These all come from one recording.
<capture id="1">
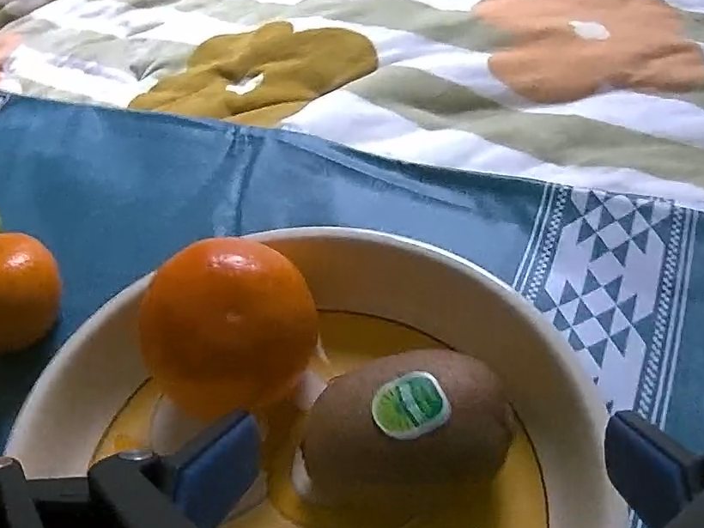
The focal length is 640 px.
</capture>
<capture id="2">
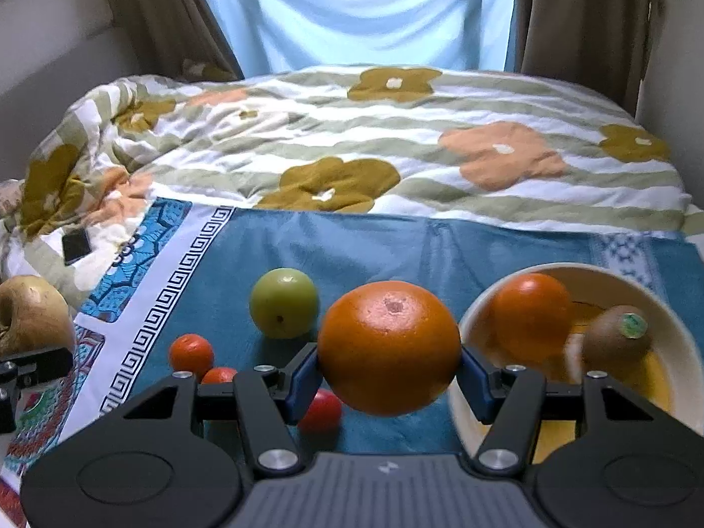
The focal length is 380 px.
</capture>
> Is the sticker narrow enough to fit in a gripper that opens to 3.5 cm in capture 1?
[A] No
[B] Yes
B
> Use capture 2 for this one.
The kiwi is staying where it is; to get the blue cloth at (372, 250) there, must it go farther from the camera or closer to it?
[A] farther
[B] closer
B
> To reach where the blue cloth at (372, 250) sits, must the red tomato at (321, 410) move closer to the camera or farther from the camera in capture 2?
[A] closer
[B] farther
B
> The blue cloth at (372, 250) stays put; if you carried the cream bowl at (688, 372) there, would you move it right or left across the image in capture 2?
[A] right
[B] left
B
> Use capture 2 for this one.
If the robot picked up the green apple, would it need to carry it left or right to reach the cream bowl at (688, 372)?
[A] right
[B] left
A
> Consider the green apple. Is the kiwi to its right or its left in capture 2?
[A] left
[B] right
B
